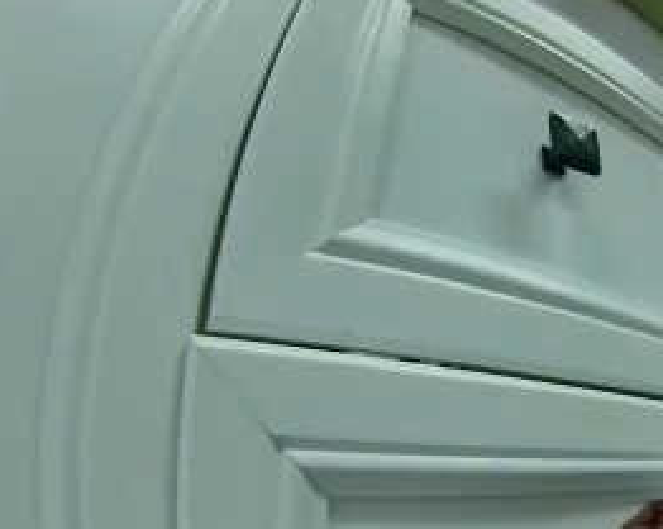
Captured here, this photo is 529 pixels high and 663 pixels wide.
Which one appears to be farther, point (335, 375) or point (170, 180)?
point (170, 180)

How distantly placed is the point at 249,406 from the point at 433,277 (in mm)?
83

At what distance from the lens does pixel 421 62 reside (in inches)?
7.32

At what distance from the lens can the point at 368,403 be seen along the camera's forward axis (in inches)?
4.94

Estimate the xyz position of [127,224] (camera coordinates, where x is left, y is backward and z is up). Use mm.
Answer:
(71, -141, 17)

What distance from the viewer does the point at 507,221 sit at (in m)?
0.168

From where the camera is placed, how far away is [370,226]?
15.3 centimetres

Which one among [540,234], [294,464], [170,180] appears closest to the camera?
[294,464]

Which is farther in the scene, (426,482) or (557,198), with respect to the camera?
(557,198)

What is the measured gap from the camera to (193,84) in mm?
161

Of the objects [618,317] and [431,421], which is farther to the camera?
[618,317]

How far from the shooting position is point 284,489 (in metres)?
0.113

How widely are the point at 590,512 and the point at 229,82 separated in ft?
0.820

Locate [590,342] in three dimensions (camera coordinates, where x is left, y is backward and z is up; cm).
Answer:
(-12.0, -14.9, -3.1)

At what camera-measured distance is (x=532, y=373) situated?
0.141m

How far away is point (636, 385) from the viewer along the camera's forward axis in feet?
0.477

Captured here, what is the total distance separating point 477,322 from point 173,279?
112 mm

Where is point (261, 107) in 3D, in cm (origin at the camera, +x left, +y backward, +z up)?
(2.8, -16.1, 6.2)

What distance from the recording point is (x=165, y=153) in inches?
5.94

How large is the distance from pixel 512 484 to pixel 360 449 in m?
0.068

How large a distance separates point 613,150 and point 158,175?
23.1cm

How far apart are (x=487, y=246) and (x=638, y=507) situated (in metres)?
0.164

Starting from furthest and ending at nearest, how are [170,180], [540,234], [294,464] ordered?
1. [540,234]
2. [170,180]
3. [294,464]
